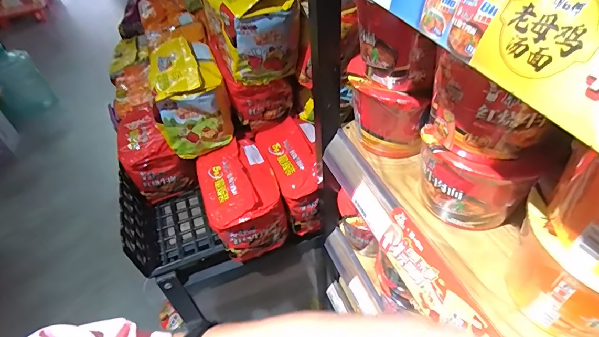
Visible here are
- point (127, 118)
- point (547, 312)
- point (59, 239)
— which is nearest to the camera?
point (547, 312)

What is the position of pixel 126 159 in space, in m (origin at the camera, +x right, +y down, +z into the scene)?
(-0.360, -0.018, 0.747)

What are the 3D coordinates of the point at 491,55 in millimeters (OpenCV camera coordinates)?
(105, -62, 196)

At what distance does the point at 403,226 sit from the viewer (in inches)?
16.14

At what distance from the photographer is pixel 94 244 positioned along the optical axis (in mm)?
1804

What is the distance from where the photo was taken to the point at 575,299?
0.896 ft

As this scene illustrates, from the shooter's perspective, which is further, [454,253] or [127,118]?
[127,118]

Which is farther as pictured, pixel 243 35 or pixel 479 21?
pixel 243 35

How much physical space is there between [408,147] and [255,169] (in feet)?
1.02

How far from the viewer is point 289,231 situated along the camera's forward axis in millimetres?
737

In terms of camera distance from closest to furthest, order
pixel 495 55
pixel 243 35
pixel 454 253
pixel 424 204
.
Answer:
pixel 495 55 → pixel 454 253 → pixel 424 204 → pixel 243 35

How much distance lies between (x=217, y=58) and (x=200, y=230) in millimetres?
352

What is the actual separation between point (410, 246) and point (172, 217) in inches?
21.99

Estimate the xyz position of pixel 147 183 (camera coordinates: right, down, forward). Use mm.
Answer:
(-322, 32, 763)

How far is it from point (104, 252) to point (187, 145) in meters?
1.44

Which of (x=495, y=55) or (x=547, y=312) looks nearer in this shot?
(x=495, y=55)

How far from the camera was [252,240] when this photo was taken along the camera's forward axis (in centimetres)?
67.1

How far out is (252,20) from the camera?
1.783 feet

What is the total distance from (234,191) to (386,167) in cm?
29.5

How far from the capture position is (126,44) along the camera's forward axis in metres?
0.94

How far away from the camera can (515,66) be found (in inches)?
7.24

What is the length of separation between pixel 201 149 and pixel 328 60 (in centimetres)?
36.5

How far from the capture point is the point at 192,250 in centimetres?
73.4
